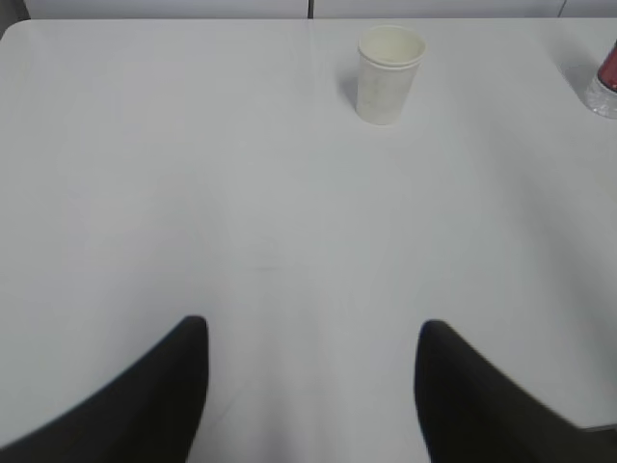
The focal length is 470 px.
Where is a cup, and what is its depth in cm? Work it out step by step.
Pixel: (390, 50)
Opposite edges: (360, 64), (411, 84)
Size in the image = √((411 - 360)² + (84 - 64)²) = 55 px
True size ≈ 5.6 cm
Depth = focal length · true size / size in the image = 470 · 5.6 / 55 = 47.9 cm
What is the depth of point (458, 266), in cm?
41.4
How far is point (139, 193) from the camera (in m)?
0.453
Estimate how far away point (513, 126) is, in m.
0.541
